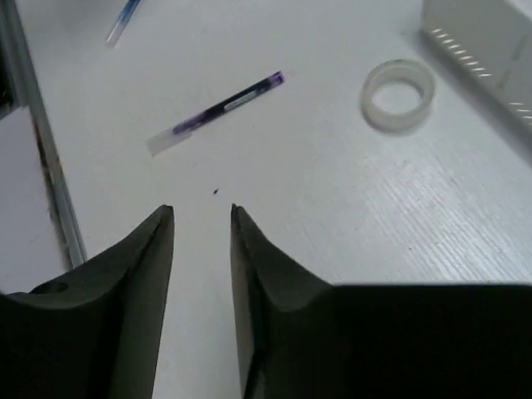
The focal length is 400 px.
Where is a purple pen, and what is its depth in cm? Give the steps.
Position in the image: (169, 138)
Opposite edges: (148, 149), (282, 76)
Apparent size = √((282 - 148)² + (149 - 76)²) = 153 px
Actual size ≈ 14.3 cm
Depth = focal length · actual size / apparent size = 400 · 14.3 / 153 = 37.4 cm
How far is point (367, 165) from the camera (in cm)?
30.9
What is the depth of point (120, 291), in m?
0.073
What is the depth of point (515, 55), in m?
0.240
